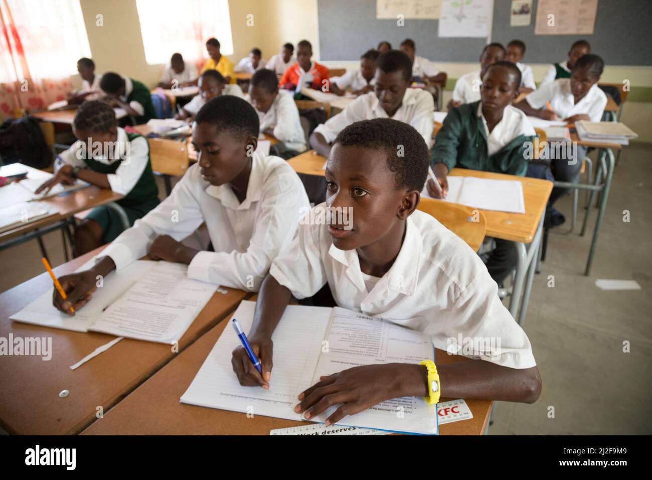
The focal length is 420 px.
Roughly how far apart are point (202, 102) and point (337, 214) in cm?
353

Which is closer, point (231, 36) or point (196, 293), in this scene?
point (196, 293)

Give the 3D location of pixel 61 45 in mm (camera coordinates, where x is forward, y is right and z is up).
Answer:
(5297, -3309, 2435)

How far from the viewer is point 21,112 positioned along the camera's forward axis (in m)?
4.88

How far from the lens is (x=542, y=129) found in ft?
9.64

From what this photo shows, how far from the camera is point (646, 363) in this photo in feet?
6.48

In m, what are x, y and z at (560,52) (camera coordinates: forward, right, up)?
(5.77, 3.20, 2.56)

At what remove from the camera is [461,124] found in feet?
7.65

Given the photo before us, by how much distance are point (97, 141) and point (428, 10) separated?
590 cm

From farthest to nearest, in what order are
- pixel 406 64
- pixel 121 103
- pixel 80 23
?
pixel 80 23
pixel 121 103
pixel 406 64

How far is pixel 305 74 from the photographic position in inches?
222

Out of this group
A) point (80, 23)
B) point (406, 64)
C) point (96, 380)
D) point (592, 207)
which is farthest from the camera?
point (80, 23)

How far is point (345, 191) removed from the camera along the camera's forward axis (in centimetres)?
92

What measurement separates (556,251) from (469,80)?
279 cm

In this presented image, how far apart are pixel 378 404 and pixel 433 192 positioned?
4.06 ft

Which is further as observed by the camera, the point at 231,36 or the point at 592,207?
the point at 231,36

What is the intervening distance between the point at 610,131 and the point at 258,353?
2.73m

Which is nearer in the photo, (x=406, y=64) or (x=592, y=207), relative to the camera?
(x=406, y=64)

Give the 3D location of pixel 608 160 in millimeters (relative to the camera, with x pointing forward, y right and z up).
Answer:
(2637, 1763, 493)

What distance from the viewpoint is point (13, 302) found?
46.1 inches

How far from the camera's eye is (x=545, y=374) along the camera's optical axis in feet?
6.30
